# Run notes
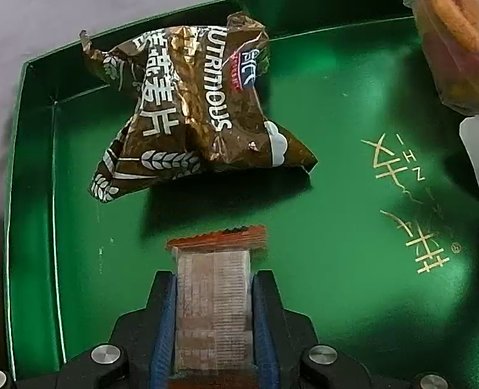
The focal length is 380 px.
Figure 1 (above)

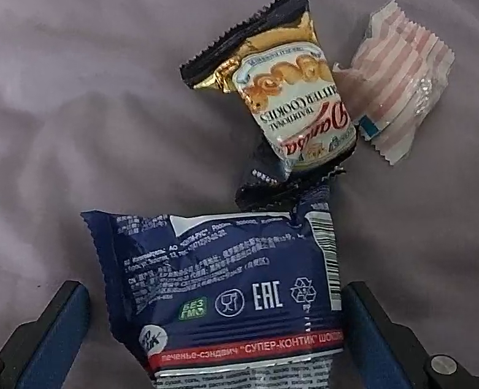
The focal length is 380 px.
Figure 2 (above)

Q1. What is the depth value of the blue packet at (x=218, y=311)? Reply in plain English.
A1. Estimated at 0.096 meters.

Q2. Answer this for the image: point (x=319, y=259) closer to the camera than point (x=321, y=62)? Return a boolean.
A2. true

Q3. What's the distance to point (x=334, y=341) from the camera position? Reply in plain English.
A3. Point (x=334, y=341) sits about 0.094 meters away.

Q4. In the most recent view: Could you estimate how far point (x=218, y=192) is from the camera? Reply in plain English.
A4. 0.129 meters or so.

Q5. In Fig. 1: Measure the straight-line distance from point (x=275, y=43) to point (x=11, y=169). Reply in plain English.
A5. I'd say 0.140 meters.

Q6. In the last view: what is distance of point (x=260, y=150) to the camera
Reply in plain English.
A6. That's 0.131 meters.

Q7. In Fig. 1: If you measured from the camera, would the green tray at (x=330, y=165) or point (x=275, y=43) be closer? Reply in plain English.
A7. The green tray at (x=330, y=165) is in front.

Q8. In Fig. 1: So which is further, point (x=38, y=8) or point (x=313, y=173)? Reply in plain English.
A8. The farther one is point (x=38, y=8).

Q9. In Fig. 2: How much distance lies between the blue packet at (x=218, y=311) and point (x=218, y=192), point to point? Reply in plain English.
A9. roughly 0.046 meters

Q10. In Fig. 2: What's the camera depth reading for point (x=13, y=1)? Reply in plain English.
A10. 0.168 meters, roughly.

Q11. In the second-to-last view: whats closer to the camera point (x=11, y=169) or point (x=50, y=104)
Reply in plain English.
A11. Point (x=11, y=169), by the look of it.

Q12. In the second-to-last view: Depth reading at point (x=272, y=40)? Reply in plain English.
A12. It's about 0.186 meters away.

